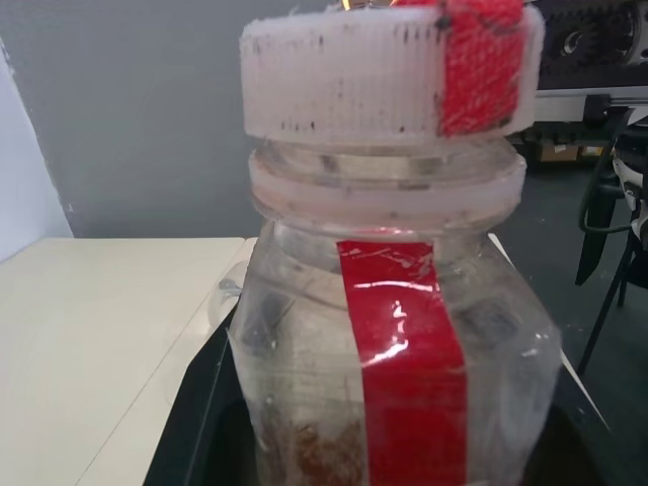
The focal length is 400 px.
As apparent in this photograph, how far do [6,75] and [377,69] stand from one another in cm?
83.3

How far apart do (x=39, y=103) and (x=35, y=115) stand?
2.5cm

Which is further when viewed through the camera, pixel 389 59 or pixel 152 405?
pixel 152 405

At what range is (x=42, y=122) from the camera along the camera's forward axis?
2.316ft

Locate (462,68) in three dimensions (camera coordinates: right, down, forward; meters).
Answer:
(0.021, -0.027, 0.062)

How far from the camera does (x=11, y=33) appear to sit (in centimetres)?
64.0

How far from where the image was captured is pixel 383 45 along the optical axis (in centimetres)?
6.0

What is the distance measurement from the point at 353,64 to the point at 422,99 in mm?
12

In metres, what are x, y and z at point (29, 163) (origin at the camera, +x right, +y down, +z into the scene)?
(-0.526, -0.145, 0.700)

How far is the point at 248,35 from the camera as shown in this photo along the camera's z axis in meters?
0.070

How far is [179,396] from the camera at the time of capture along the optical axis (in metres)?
0.064

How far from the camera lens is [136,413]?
1.156 feet

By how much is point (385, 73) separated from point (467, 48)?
13 mm

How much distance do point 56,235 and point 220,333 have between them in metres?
0.851

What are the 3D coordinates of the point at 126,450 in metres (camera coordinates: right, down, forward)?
(-0.161, 0.167, 0.319)

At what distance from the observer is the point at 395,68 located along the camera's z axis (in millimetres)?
62

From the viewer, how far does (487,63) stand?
6.1 centimetres

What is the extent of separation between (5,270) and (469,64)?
78.7cm

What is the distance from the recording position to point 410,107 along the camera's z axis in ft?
0.208

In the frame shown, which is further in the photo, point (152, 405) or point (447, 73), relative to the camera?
point (152, 405)

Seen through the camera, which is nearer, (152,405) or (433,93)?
(433,93)
